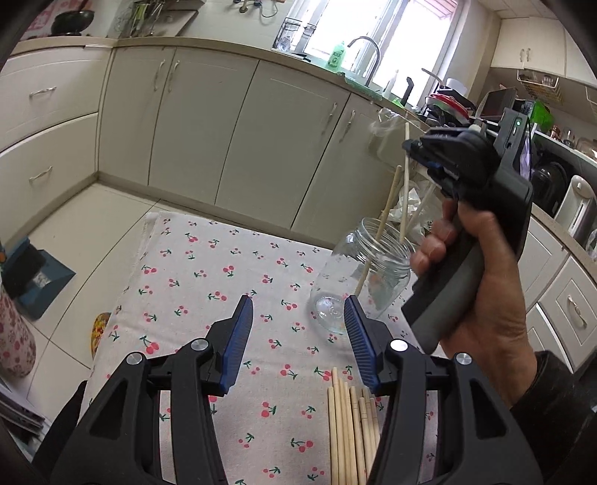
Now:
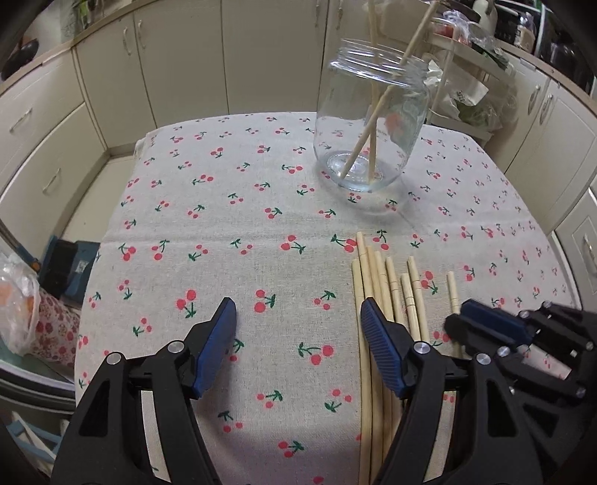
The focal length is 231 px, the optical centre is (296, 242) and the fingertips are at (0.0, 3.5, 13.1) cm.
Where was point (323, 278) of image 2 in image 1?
[307, 397]
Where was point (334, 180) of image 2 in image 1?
[319, 321]
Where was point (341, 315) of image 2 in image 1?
[318, 423]
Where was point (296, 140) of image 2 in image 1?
[293, 275]
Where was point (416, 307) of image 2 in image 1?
[367, 420]
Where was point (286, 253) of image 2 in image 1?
[283, 378]
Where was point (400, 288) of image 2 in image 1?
[358, 407]
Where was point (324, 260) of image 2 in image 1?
[309, 385]
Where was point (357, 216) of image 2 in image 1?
[333, 354]
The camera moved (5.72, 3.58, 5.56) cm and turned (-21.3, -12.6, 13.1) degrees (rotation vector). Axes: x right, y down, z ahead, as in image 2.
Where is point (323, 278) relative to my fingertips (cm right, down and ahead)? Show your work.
Match in image 1: (307, 397)
Lens distortion: too large to triangulate
Depth by eye ≈ 14.2 cm
Right of the camera = (x - centre x) * depth / focal length = (323 - 296) * 14.2 / 231 = 1.7 cm
Down from the camera = (y - centre y) * depth / focal length = (278 - 242) * 14.2 / 231 = 2.2 cm
Offset = (right, down, depth) - fingertips = (1.7, 2.2, 14.2) - (0.0, 3.5, 13.1) = (1.7, -1.3, 1.1) cm
Would the fingertips close on that exact spot? maybe
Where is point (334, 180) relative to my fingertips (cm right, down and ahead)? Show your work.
Match in image 1: (319, 321)
Lens distortion: small
With the camera's turn undone = (319, 321) rotated by (21.3, 12.6, -13.1) degrees = (378, 221)
Shift in x = 378 - 334 = 44 px
Pixels from centre = 378 - 296 = 82 px
Depth = (focal length * move right - pixels from centre * move ahead) / shift = (231 * 5.72 - 82 * 5.56) / 44 = (1321.32 - 455.92) / 44 = 865.4 / 44 = 19.7 cm
Right of the camera ≈ 3.4 cm
Down from the camera ≈ -5.5 cm
Offset = (right, down, depth) - fingertips = (3.4, -5.5, 19.7) - (0.0, 3.5, 13.1) = (3.4, -9.0, 6.6) cm
Would the fingertips close on that exact spot? no
